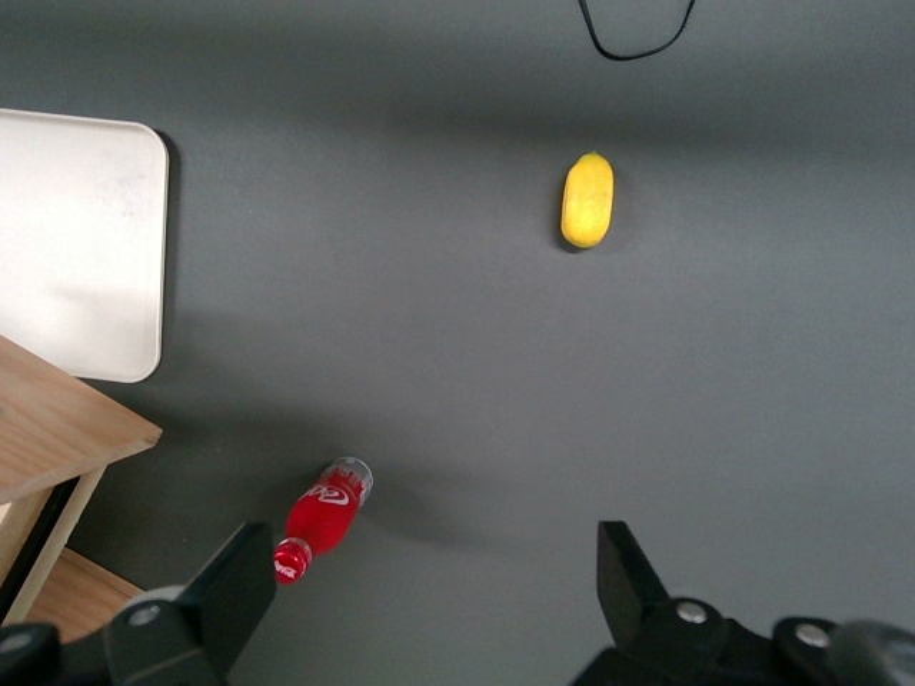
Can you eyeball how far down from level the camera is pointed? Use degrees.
Approx. 83 deg.
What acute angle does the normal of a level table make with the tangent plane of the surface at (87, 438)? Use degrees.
Approx. 2 deg.
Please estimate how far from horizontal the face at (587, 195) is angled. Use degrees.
Approx. 12 deg.
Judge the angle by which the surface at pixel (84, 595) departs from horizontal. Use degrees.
Approx. 89 deg.
